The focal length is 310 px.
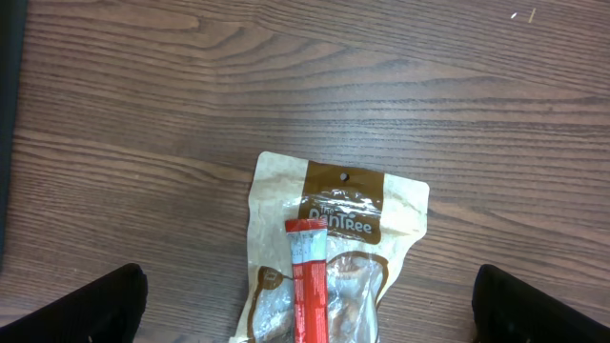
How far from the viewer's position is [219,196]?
0.903 feet

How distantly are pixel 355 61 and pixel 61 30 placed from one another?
25.3 centimetres

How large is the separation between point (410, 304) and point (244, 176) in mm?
193

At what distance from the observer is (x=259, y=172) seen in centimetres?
27.0

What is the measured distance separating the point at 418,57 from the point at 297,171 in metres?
0.146

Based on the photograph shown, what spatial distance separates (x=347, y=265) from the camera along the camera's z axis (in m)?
0.257

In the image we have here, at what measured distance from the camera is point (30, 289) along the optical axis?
10.94 inches

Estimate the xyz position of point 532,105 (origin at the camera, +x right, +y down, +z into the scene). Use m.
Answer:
(0.204, -0.061, 0.276)

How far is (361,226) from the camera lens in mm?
256

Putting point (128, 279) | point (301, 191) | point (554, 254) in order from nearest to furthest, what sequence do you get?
point (128, 279), point (301, 191), point (554, 254)

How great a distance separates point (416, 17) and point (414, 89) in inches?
2.43

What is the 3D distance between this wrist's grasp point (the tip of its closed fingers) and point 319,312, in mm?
173

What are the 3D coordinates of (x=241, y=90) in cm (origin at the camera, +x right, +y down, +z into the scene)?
(-5.6, -7.2, 26.9)

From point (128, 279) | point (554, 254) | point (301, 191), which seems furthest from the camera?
point (554, 254)

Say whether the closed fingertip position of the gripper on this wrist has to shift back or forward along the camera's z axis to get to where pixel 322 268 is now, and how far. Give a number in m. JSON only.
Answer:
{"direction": "forward", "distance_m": 0.154}

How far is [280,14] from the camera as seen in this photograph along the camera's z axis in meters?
0.265

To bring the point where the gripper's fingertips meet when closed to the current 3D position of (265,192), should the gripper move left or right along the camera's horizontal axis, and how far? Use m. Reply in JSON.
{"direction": "left", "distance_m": 0.033}

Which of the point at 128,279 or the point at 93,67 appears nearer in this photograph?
the point at 128,279

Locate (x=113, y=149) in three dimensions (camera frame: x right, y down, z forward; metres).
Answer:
(-0.169, -0.021, 0.270)

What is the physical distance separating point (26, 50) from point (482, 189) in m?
0.418

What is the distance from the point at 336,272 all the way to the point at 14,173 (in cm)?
29.4

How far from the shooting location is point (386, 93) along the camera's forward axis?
272mm

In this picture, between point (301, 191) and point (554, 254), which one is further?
point (554, 254)

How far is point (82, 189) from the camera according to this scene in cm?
27.2

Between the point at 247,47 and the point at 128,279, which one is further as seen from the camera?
the point at 247,47

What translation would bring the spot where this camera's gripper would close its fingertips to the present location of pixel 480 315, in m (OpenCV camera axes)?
(0.049, 0.006, -0.011)

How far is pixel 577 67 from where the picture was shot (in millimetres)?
275
